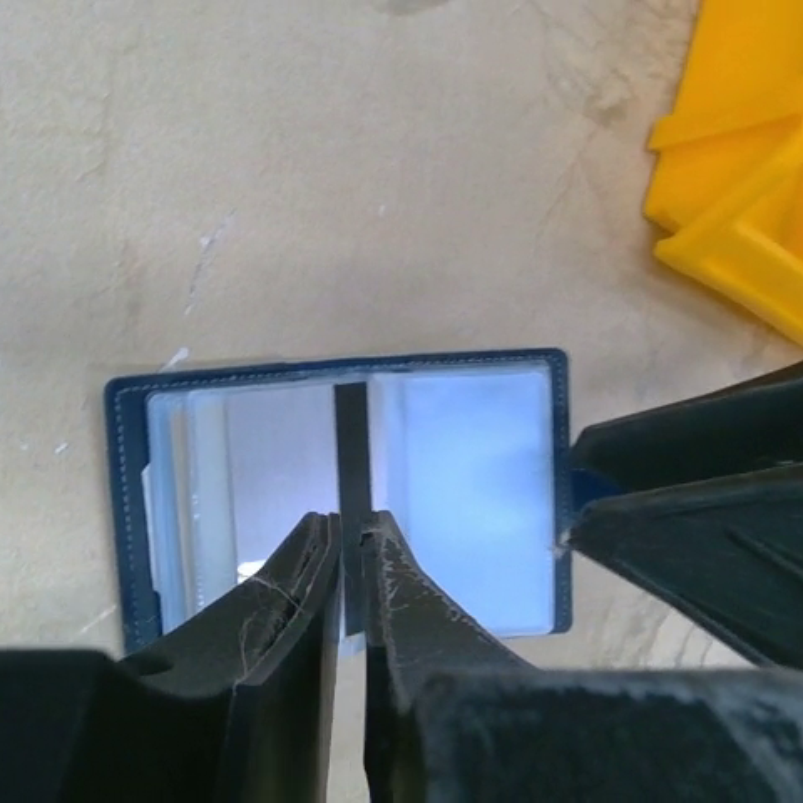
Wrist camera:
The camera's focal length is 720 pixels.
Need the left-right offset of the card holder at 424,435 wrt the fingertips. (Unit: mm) My estimate is 20 millimetres to the right.
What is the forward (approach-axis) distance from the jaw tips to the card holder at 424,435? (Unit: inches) Roughly 3.1 inches.
